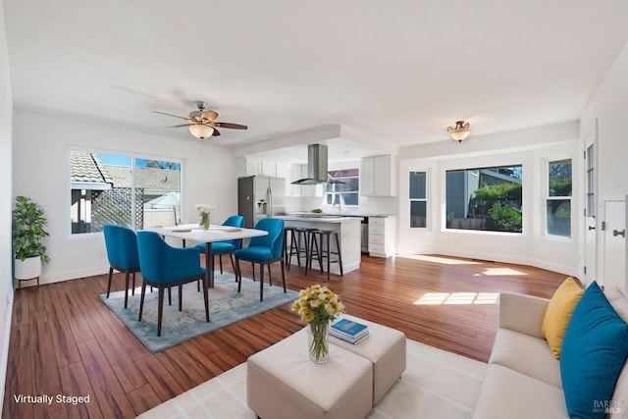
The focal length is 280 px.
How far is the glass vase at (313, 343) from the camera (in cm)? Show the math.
Edge pixels: (317, 326), (318, 363)
True size ~ 20.0 cm
Apparent size = sqrt((318 - 317)**2 + (363 - 326)**2) = 37 px
Distance from the camera = focal length * true size / apparent size = 280 * 20.0 / 37 = 151.4 cm
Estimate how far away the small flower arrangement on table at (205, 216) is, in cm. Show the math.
Edge pixels: (204, 204), (204, 229)
True size ~ 35.4 cm
Apparent size = 229 - 204 = 25 px
Distance from the camera = focal length * true size / apparent size = 280 * 35.4 / 25 = 396.5 cm
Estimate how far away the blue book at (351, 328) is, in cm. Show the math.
Edge pixels: (334, 322), (365, 330)
True size ~ 20.6 cm
Apparent size = sqrt((365 - 334)**2 + (330 - 322)**2) = 32 px
Distance from the camera = focal length * true size / apparent size = 280 * 20.6 / 32 = 180.2 cm
